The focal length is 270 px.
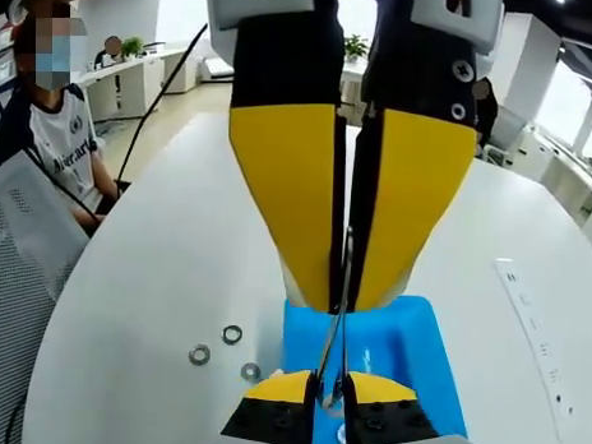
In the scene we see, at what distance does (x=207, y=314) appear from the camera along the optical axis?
230 mm

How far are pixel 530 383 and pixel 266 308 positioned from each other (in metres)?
0.311

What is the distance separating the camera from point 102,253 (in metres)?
0.268

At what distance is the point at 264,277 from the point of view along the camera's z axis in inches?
10.66

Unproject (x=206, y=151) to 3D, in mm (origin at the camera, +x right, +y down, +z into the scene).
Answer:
(-170, -134, 476)

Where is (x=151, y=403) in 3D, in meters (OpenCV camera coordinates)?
(-0.123, 0.138, 0.157)

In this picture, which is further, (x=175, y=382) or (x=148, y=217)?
(x=148, y=217)

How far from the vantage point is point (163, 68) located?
3.072m

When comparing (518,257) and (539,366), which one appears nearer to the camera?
(539,366)

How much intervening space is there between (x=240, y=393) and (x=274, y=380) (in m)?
0.123

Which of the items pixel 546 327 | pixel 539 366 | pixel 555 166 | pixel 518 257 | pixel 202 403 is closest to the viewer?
pixel 202 403

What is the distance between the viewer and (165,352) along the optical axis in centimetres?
19.5

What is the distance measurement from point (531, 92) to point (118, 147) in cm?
518.5

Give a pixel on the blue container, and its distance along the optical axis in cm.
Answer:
(414, 348), 19.9 cm

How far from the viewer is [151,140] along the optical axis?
7.219ft

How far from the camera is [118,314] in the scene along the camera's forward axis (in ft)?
0.702

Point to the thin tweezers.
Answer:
(337, 337)

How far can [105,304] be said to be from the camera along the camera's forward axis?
21.9cm

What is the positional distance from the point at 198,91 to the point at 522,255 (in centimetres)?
435.3
